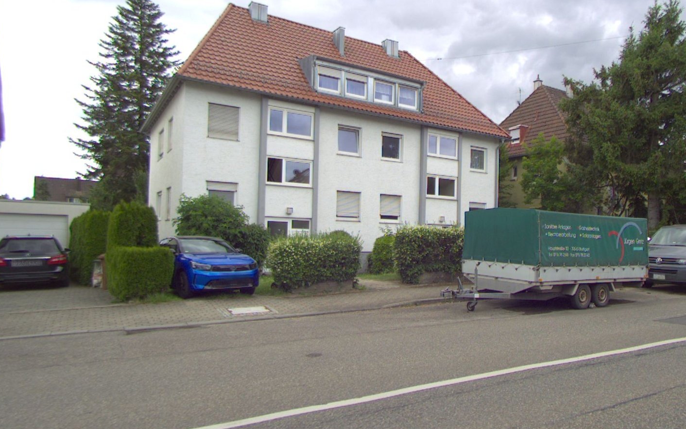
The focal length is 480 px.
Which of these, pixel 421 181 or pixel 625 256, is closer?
pixel 625 256

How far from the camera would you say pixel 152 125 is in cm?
2494

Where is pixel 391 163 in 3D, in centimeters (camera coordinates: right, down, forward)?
(226, -226, 2198)

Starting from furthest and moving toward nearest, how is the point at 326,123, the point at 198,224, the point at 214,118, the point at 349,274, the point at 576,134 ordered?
the point at 576,134 > the point at 326,123 > the point at 214,118 > the point at 198,224 > the point at 349,274

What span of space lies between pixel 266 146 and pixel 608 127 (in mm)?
16325

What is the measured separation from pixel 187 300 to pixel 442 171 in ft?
51.1

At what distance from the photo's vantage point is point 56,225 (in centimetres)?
1813

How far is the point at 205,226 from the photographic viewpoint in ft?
53.6

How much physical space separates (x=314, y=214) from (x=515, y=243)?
37.0ft

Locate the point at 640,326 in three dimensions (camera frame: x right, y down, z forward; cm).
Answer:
(504, 182, 778)

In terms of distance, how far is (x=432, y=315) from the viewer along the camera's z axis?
368 inches

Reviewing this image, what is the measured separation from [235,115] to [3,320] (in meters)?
11.7

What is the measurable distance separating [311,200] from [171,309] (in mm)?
10690

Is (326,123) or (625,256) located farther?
(326,123)

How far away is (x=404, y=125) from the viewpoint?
22442mm

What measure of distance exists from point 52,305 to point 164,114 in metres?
12.6

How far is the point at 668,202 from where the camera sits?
76.6 feet

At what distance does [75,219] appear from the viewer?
15497 millimetres

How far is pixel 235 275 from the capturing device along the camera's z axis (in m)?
10.8

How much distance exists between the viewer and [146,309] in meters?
9.56

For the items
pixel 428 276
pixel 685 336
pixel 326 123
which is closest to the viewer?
pixel 685 336

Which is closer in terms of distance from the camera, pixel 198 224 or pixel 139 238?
pixel 139 238

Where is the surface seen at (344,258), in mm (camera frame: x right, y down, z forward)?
(37, 1072, 12046)
